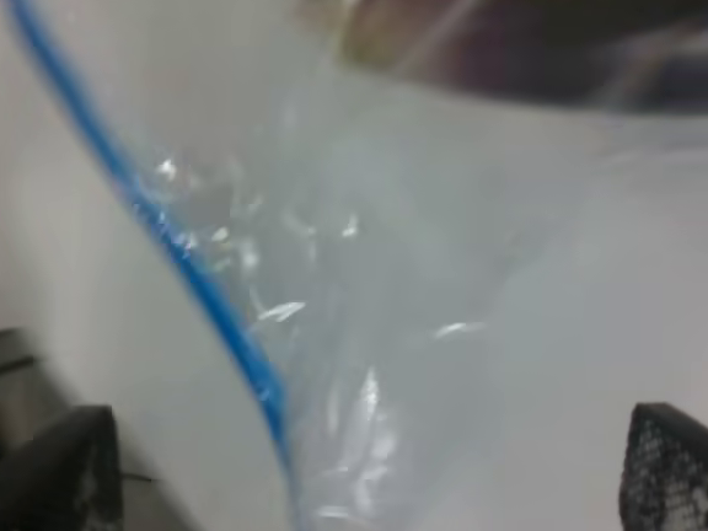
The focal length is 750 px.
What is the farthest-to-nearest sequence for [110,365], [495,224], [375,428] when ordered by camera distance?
1. [110,365]
2. [375,428]
3. [495,224]

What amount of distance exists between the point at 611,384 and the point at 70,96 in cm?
40.6

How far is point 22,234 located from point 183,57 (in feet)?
0.940

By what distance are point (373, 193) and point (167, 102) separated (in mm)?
165

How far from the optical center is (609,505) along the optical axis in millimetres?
252

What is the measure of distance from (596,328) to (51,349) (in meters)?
0.475

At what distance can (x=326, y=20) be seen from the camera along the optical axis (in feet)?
1.025

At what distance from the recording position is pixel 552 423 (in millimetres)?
262

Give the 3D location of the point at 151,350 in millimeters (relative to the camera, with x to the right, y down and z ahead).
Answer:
(-127, 54, 470)

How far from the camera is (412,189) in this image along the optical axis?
29.4 cm

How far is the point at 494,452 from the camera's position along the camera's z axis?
283 millimetres

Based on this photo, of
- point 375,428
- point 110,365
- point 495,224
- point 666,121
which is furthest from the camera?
point 110,365

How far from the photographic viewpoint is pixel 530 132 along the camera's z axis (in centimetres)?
24.9

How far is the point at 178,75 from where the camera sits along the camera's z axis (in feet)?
1.325

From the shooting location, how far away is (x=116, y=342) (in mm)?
507

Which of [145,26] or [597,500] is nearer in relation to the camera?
[597,500]

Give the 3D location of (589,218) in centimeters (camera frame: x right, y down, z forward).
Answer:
(7.4, -1.5, 23.8)

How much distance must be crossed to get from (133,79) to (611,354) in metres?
0.320

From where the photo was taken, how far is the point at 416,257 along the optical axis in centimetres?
29.8

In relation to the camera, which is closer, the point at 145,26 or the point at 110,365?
the point at 145,26

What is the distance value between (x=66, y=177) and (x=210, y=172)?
18.3 centimetres

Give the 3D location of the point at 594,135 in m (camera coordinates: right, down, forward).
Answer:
(0.074, -0.040, 0.233)

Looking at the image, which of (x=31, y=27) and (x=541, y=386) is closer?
(x=541, y=386)
